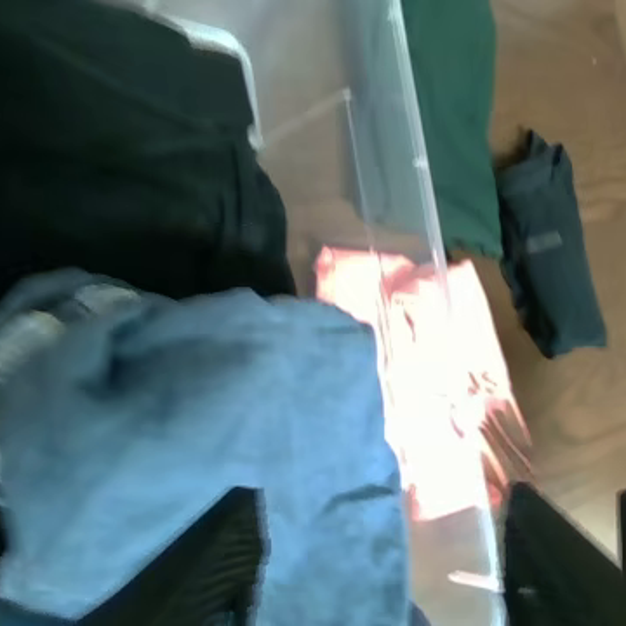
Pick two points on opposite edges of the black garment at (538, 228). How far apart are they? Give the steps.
Physical size ≈ 18.4 cm
Opposite edges: (523, 155), (565, 352)
Size in the image = sqrt((565 - 523)^2 + (352 - 155)^2) = 201 px
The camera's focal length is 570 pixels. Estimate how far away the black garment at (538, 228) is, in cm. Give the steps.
Depth = focal length * physical size / size in the image = 570 * 18.4 / 201 = 52.2 cm
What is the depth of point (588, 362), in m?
0.59
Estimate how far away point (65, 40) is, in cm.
24.5
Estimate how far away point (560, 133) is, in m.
0.63
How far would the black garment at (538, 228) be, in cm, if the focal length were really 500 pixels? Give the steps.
Depth = focal length * physical size / size in the image = 500 * 18.4 / 201 = 45.8 cm
